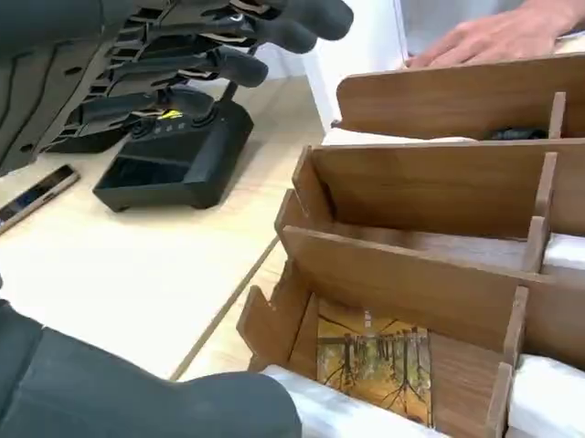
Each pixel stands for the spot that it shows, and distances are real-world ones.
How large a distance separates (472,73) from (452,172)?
0.040 meters

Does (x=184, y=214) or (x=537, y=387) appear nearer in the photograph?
(x=537, y=387)

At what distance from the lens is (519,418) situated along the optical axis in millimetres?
134

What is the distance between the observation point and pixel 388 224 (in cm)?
20.9

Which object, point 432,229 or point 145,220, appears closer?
point 432,229

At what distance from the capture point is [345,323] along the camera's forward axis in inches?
7.91

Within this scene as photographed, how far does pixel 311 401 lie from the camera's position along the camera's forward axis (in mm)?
171

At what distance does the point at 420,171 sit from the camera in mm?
177

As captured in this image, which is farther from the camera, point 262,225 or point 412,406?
point 262,225

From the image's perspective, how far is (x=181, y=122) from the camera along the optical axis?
1.493 feet

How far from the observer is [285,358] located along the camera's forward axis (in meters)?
0.205

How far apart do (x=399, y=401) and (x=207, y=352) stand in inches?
5.61

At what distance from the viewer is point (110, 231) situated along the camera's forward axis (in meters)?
0.447

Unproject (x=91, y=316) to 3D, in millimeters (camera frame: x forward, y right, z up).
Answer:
(338, -179, -87)

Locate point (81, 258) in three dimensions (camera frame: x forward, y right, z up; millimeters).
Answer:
(420, -233, -44)

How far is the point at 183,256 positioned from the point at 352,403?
0.238 m
